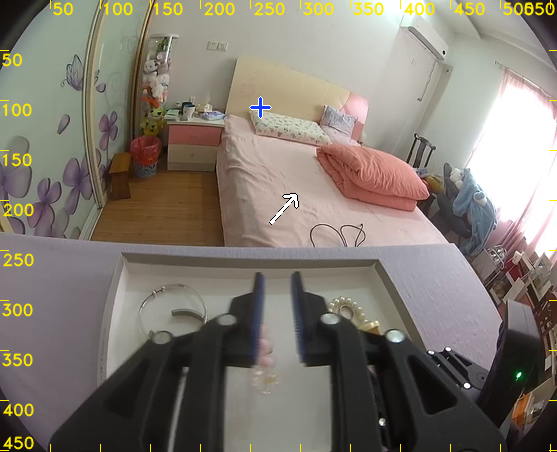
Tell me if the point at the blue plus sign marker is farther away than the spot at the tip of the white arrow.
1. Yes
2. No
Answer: 1. Yes
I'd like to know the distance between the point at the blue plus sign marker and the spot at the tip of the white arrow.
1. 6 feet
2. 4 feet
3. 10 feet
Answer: 2. 4 feet
